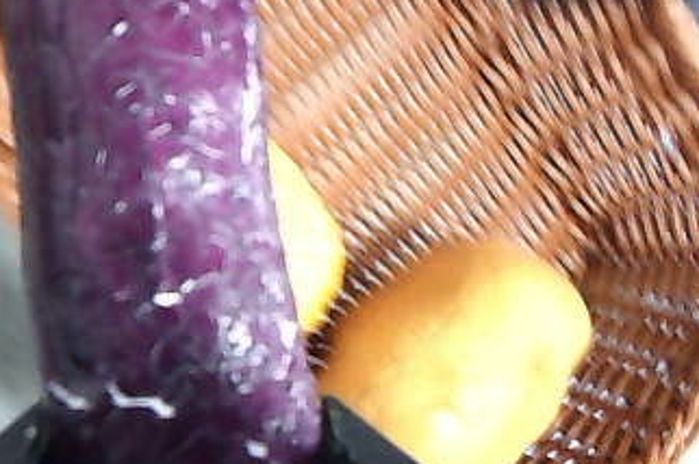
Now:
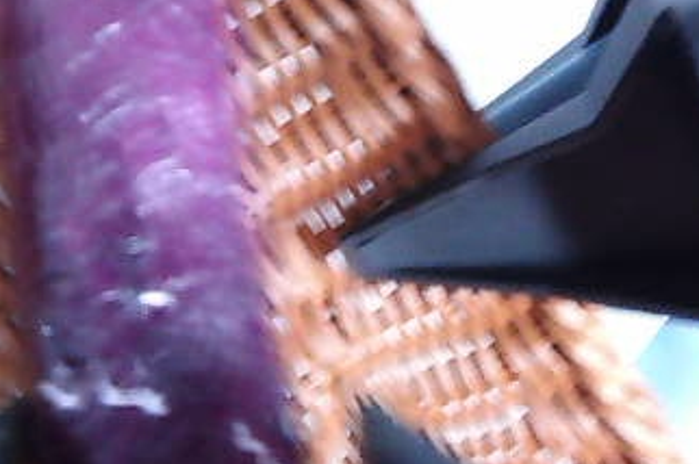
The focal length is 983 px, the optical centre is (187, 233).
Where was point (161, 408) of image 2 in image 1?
moved
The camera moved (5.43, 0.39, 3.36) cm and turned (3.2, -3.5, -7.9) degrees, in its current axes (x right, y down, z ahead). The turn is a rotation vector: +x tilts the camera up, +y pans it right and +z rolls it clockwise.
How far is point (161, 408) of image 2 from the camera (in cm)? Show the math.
In image 1: it moved, so can't triangulate
Depth ≈ 10.4 cm
